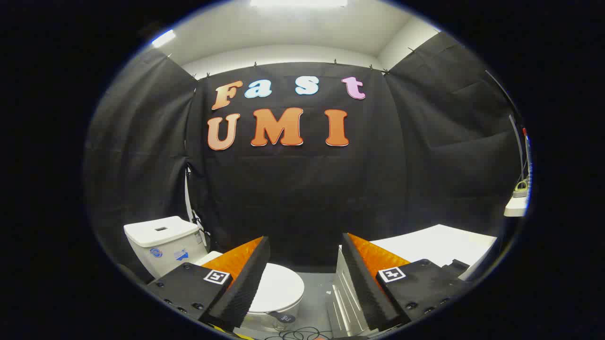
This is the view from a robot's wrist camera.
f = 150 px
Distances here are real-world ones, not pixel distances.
Between the spot at pixel (418, 136) and the spot at pixel (310, 178), the distance is 1035 mm.
The distance between the camera and the spot at pixel (310, 178) comes out to 1142 mm.
From where the picture was taken, the spot at pixel (418, 136) is about 1026 mm away.
distance from the spot at pixel (396, 211) to the spot at pixel (407, 141) is roughly 702 mm
The spot at pixel (366, 64) appears at a camera distance of 1171 mm.
The vector from the spot at pixel (386, 156) to the spot at pixel (366, 64) has a length of 1225 mm.
